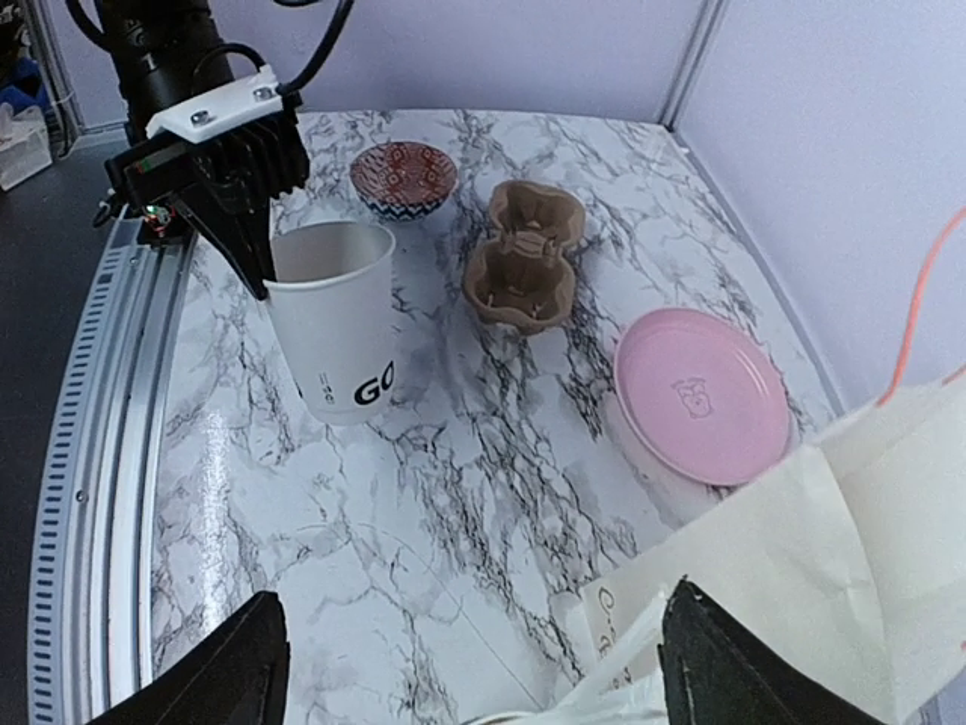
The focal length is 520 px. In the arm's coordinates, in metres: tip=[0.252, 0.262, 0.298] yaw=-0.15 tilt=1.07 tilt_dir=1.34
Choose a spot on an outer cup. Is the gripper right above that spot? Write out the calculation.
Outer cup: at (329, 298)
Where the gripper would land: (417, 662)
Gap right in the image ≈ -0.058 m
Gap up in the image ≈ 0.165 m
Image right, in the arm's axes = (cos(yaw), sin(yaw)) = (cos(-0.15), sin(-0.15)) = (0.989, -0.149)
Image up, in the arm's axes = (-sin(yaw), cos(yaw)) = (0.149, 0.989)
Move = gap right × image right + gap up × image up = -0.058 × (0.989, -0.149) + 0.165 × (0.149, 0.989) = (-0.033, 0.172) m
Goal = tip + move = (0.252, 0.262) + (-0.033, 0.172) = (0.219, 0.434) m
Length of the move = √((-0.033)² + 0.172²) = 0.175 m
Lined up (within 0.02 m)? 0.175 ≥ 0.02, so no
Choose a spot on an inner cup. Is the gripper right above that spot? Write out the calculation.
Inner cup: at (329, 252)
Where the gripper would land: (417, 662)
Gap right in the image ≈ -0.071 m
Gap up in the image ≈ 0.231 m
Image right, in the arm's axes = (cos(yaw), sin(yaw)) = (cos(-0.15), sin(-0.15)) = (0.989, -0.149)
Image up, in the arm's axes = (-sin(yaw), cos(yaw)) = (0.149, 0.989)
Move = gap right × image right + gap up × image up = -0.071 × (0.989, -0.149) + 0.231 × (0.149, 0.989) = (-0.036, 0.239) m
Goal = tip + move = (0.252, 0.262) + (-0.036, 0.239) = (0.216, 0.501) m
Length of the move = √((-0.036)² + 0.239²) = 0.242 m
Lined up (within 0.02 m)? 0.242 ≥ 0.02, so no
